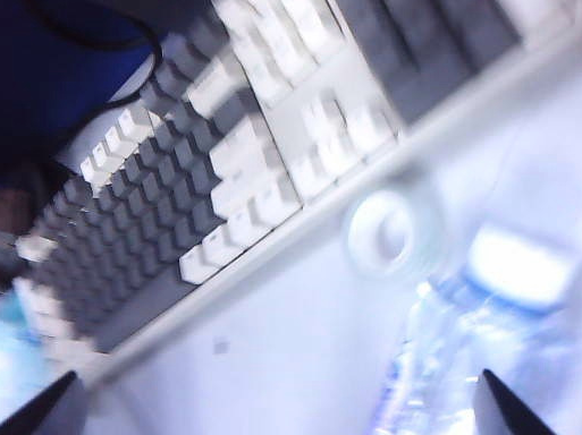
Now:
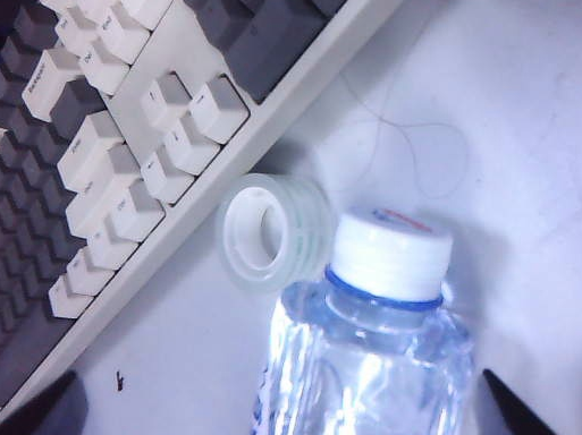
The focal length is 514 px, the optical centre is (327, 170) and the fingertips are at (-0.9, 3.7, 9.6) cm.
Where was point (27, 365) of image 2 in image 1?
[141, 320]
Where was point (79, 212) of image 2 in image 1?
[225, 195]
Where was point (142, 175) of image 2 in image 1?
[289, 172]
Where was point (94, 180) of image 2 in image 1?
[244, 171]
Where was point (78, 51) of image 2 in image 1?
[251, 67]
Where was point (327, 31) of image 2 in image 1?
[480, 91]
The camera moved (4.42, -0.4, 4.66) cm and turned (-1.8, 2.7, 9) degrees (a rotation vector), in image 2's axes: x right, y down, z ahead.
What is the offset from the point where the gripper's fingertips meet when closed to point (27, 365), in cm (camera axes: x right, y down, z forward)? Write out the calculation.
Match in image 1: (141, 320)
Lens distortion: small
Without the rotation = (141, 320) rotated by (1.8, -2.7, -9) degrees = (140, 334)
Disparity in x = 140 - 27 = 113 px
Pixels from centre = 140 - 327 = -187 px
Depth = (focal length · move right - pixels from centre · move ahead) / disparity = (514 · 4.42 - (-187) · 4.66) / 113 = (2271.88 - (-871.42)) / 113 = 3143.3 / 113 = 27.8 cm
Right of the camera = (x - centre x) · depth / focal length = (27 - 327) · 27.8 / 514 = -16.2 cm
Down from the camera = (y - centre y) · depth / focal length = (365 - 170) · 27.8 / 514 = 10.5 cm
From the fingertips = (right, down, depth) - fingertips = (-16.2, 10.5, 27.8) - (-0.9, 3.7, 9.6) = (-15.3, 6.8, 18.2) cm
If I closed now, would that point be between the fingertips? no
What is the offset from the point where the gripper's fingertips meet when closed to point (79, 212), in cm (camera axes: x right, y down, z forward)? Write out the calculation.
Match in image 1: (225, 195)
Lens distortion: small
Without the rotation = (225, 195) rotated by (1.8, -2.7, -9) degrees = (204, 197)
Disparity in x = 204 - 79 = 125 px
Pixels from centre = 204 - 327 = -123 px
Depth = (focal length · move right - pixels from centre · move ahead) / disparity = (514 · 4.42 - (-123) · 4.66) / 125 = (2271.88 - (-573.18)) / 125 = 2845.06 / 125 = 22.8 cm
Right of the camera ≈ -10.8 cm
Down from the camera ≈ 1.8 cm
From the fingertips = (right, down, depth) - fingertips = (-10.8, 1.8, 22.8) - (-0.9, 3.7, 9.6) = (-9.9, -1.9, 13.2) cm
If I closed now, would that point be between the fingertips? no
